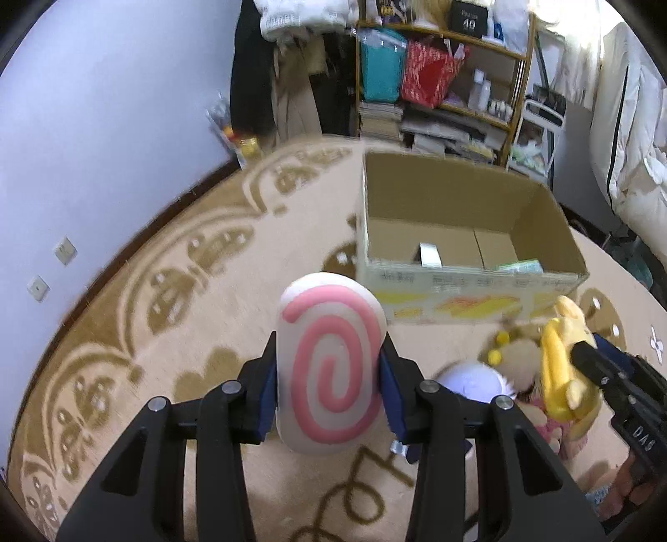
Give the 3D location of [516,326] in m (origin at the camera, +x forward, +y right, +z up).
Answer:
(0.252, 0.230, -0.067)

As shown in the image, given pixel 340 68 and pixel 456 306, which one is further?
pixel 340 68

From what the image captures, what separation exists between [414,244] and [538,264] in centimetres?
16.4

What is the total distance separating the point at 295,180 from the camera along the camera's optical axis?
0.440m

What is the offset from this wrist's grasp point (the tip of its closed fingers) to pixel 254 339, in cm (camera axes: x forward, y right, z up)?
(12.5, -7.8, -3.5)

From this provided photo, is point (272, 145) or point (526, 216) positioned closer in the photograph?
point (526, 216)

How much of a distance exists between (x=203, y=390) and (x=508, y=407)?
10.05 inches

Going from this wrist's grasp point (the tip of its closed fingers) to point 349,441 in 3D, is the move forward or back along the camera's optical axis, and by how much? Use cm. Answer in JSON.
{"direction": "back", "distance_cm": 3.7}

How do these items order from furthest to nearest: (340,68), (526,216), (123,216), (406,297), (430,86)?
(340,68), (123,216), (430,86), (526,216), (406,297)

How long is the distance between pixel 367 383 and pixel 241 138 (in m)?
1.189

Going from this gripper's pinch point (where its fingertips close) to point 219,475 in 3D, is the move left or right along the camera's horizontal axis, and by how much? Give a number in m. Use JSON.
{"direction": "left", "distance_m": 0.026}

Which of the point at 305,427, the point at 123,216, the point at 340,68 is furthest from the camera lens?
the point at 340,68

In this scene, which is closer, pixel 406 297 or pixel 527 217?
pixel 406 297

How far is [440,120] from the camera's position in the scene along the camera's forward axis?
3.030 ft

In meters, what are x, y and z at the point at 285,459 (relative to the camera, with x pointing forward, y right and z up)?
(0.183, -0.039, -0.168)

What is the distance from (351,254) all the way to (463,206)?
6.30 inches

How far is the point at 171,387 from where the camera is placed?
0.708 ft

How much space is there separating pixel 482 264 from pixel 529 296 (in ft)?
0.345

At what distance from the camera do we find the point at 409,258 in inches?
11.86

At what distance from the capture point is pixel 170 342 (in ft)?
0.818

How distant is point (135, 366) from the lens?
0.742ft

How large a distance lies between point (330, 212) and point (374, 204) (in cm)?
7.9

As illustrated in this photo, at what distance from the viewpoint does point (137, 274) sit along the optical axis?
0.319m

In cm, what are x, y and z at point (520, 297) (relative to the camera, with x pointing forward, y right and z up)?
(20.0, 18.5, -2.4)

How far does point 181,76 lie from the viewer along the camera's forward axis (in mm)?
711

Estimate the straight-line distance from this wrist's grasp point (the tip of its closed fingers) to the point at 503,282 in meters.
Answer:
0.152

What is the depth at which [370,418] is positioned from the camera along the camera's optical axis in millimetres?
98
